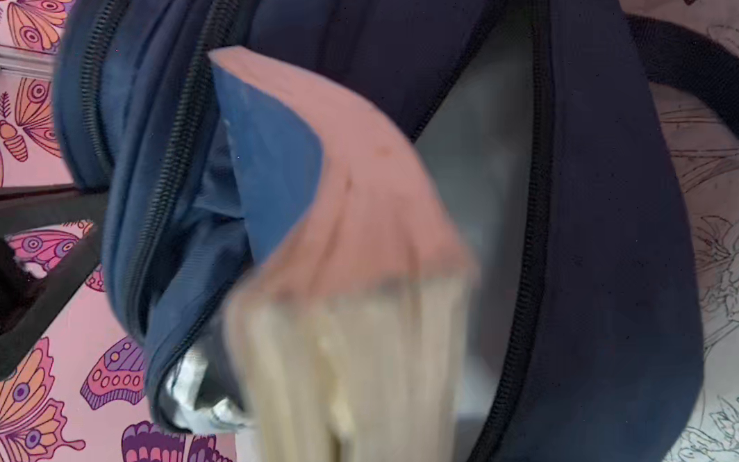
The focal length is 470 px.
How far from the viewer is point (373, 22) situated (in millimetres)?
146

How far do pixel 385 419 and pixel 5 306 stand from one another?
0.19m

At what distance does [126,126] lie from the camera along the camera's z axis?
148 millimetres

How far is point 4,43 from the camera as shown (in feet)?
2.32

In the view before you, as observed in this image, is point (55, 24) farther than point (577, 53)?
Yes

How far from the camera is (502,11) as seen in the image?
15.5 centimetres

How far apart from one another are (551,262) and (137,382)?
76.0cm

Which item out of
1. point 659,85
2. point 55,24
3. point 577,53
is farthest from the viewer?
point 55,24

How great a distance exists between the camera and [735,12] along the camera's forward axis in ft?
0.64

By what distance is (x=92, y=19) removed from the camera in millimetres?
153

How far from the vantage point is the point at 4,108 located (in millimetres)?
719

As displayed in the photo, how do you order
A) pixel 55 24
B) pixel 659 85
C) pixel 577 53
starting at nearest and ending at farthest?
pixel 577 53
pixel 659 85
pixel 55 24

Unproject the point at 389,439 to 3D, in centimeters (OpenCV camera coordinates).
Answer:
(0.3, 2.5, 6.4)

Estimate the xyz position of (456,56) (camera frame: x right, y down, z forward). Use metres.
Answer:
(0.027, -0.052, 0.144)

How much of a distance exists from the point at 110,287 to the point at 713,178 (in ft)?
0.81

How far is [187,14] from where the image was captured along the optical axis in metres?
0.14

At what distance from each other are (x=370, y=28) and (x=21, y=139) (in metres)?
0.80

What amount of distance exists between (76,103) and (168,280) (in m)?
0.07

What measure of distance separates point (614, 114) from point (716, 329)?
115mm

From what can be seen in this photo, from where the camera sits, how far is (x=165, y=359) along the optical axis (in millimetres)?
172

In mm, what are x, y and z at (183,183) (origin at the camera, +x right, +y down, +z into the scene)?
(-60, -15, 149)

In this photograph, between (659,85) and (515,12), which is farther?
(659,85)
